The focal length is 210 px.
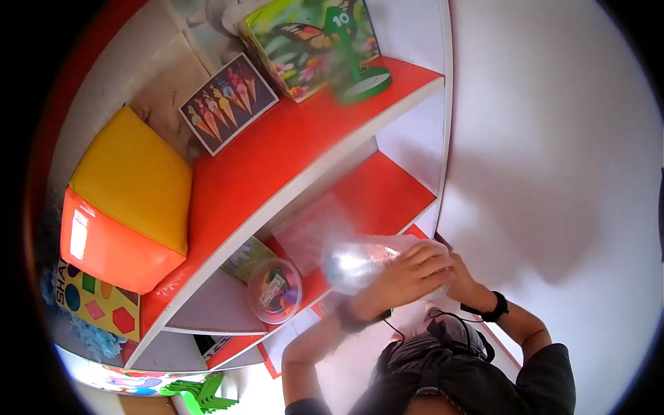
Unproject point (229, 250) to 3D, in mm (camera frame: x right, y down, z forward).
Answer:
(-143, 37, 215)

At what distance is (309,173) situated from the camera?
0.222 meters

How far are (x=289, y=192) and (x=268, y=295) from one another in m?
0.375

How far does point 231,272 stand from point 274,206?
1.485 ft

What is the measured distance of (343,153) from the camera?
0.230m

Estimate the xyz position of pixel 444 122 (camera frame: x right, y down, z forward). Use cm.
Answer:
(15.5, -16.2, 30.8)

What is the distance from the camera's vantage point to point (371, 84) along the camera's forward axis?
0.760 feet

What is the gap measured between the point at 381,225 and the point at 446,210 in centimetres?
26.1

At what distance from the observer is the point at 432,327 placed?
458mm

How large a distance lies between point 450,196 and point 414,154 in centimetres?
19.8

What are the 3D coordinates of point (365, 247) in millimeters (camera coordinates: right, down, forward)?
(20, 45, 326)

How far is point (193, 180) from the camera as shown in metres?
0.293

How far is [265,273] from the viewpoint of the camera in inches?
21.74

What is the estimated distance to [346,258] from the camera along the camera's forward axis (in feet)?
1.118

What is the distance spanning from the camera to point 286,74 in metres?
0.239

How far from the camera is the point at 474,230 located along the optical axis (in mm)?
553
